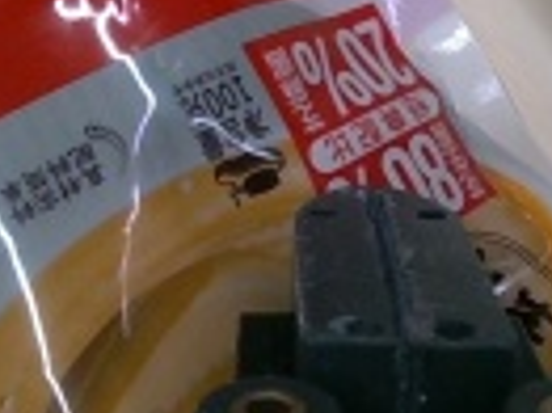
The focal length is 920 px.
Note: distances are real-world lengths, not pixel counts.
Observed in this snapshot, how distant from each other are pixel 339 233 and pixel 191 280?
0.016 meters

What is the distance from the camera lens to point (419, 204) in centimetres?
9.5

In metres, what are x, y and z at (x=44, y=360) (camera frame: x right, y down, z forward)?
(-0.023, 0.015, 0.091)

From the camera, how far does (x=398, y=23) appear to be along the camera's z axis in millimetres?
115

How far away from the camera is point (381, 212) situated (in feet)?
0.308

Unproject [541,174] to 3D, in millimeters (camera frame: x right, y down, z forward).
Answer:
(34, -4, 118)

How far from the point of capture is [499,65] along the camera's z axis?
12.4 cm

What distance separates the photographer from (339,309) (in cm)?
7.8

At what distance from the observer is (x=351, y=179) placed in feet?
0.315

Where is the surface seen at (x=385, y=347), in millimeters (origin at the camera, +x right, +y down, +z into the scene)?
(9, 11, 74)

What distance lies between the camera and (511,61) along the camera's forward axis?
0.407ft

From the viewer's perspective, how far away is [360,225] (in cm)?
9.2

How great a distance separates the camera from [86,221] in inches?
3.67
